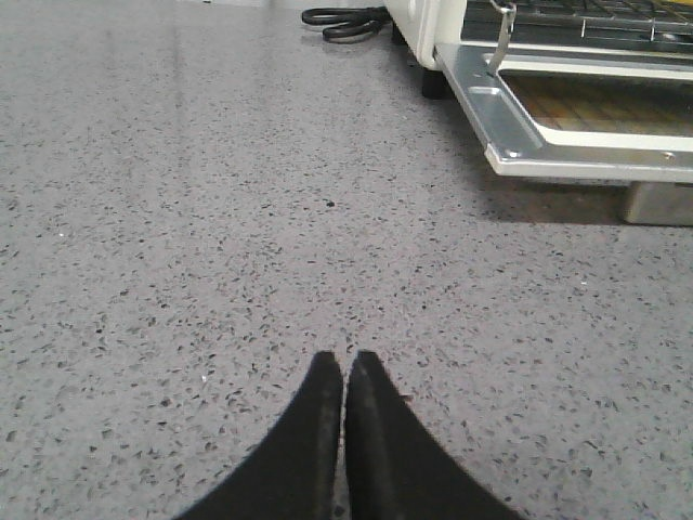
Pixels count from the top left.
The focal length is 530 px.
- Point (382,177) is how far from the camera? Use a full sentence.
- The scene depth at point (382,177) is 28.6 cm.
- Point (18,89) is how far from the camera? Use a full sentence.
- The scene depth at point (18,89) is 35.2 cm.
- Point (389,457) is how far from the camera? Use a full sentence.
- The scene depth at point (389,457) is 7.4 cm.
